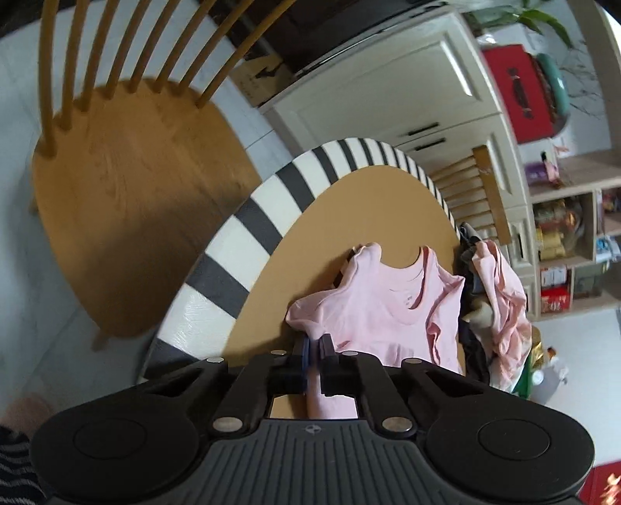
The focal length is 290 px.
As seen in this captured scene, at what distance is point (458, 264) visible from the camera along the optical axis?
555 mm

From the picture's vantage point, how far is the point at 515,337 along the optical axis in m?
0.502

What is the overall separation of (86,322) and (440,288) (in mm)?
801

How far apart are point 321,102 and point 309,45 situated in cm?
51.4

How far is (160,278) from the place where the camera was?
1.291ft

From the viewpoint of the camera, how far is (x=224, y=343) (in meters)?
0.131

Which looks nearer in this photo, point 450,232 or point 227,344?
point 227,344

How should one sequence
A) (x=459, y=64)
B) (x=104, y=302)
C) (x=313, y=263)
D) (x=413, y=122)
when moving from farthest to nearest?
(x=413, y=122) > (x=459, y=64) > (x=104, y=302) > (x=313, y=263)

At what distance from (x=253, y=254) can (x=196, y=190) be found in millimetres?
373

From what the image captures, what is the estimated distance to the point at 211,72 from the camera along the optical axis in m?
1.039

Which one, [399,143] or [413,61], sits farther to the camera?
[399,143]

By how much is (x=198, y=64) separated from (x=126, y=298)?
1.339 ft

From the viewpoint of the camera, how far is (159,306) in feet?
1.264

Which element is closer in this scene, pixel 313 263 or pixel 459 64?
pixel 313 263

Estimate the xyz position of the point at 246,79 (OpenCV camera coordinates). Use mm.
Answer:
(-310, -849, 1098)

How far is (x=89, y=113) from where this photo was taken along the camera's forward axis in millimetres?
308

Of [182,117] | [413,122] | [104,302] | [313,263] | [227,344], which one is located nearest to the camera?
[227,344]

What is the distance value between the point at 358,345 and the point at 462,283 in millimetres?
295

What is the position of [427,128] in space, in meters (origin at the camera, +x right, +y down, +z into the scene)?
(0.447, -0.549, 1.004)

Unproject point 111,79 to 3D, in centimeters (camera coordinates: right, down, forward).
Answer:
(-32.6, -30.0, 30.5)

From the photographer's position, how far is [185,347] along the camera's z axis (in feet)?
0.377

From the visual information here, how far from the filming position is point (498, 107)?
80.5 centimetres

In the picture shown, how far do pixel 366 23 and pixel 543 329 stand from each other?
78.04 inches
